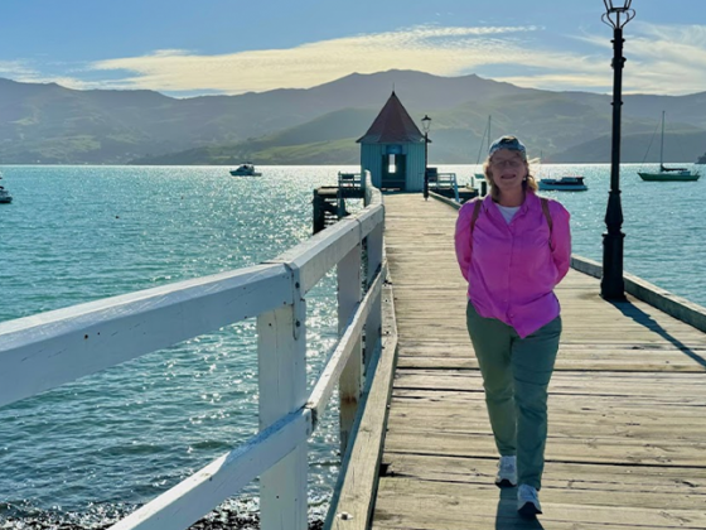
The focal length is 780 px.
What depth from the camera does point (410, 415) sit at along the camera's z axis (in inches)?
203

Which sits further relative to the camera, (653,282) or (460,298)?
(653,282)

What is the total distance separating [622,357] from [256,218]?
70.9 meters

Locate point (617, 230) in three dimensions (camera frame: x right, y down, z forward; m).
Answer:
(3.18, -0.42, 9.34)

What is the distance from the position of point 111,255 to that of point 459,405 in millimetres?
42808

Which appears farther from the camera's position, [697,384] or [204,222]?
[204,222]

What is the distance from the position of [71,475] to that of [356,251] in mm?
9168

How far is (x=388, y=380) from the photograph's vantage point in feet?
17.3

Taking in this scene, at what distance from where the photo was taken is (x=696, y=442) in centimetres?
465

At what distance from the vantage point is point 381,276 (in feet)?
19.3

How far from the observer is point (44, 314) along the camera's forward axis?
1.32m

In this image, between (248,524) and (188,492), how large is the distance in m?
8.65

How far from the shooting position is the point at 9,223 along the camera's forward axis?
2884 inches

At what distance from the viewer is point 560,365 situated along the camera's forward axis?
6.57m

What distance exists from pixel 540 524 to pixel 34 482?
10.0m

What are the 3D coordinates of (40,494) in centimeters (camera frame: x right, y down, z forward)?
(-447, 328, 1129)

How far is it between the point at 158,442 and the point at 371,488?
10.1 meters

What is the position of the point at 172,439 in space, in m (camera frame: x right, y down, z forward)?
(-3.01, 2.91, 13.07)

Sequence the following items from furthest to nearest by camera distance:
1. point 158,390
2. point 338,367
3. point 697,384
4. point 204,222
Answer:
point 204,222 > point 158,390 > point 697,384 > point 338,367

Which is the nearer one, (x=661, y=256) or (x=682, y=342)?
(x=682, y=342)

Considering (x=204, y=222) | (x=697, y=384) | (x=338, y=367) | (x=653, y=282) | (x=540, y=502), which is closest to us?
(x=338, y=367)

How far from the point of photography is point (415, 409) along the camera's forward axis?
17.4ft

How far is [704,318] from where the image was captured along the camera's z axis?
7.85 m
